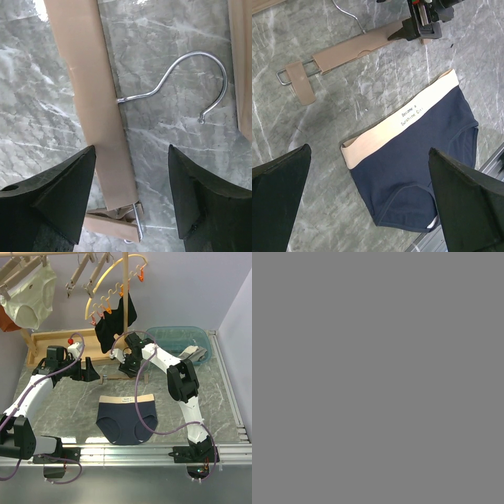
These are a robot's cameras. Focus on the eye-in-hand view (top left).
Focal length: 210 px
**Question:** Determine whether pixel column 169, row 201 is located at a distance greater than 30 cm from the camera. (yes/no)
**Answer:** No

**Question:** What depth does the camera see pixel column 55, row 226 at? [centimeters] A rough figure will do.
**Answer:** 8 cm

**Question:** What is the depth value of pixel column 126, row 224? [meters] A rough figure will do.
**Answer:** 0.18 m

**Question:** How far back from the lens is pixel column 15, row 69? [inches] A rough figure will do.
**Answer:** 6 in

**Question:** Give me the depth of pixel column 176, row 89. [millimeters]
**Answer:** 147 mm

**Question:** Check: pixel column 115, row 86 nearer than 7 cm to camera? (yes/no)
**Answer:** No

